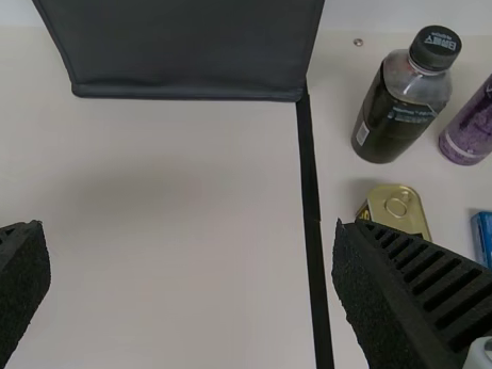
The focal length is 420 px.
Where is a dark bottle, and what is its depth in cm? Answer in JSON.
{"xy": [410, 89], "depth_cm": 39.5}
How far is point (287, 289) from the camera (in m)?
0.440
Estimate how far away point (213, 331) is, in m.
0.421
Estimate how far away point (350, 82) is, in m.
0.557
